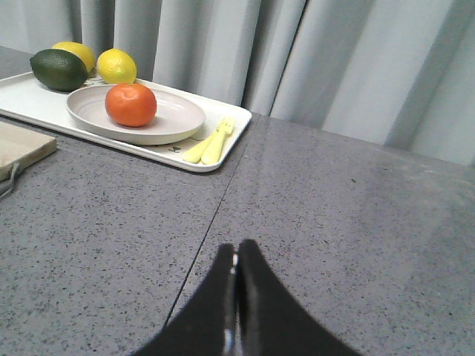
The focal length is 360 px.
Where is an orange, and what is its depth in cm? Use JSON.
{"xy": [130, 103], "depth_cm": 49.5}
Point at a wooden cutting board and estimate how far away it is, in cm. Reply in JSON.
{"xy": [25, 146], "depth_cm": 40.5}
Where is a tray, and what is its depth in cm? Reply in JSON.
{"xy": [27, 101], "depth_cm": 54.8}
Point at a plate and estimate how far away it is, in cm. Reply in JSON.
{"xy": [180, 118], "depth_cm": 58.9}
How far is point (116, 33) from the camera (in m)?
0.694
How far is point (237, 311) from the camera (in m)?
0.092
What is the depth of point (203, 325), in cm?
7.0
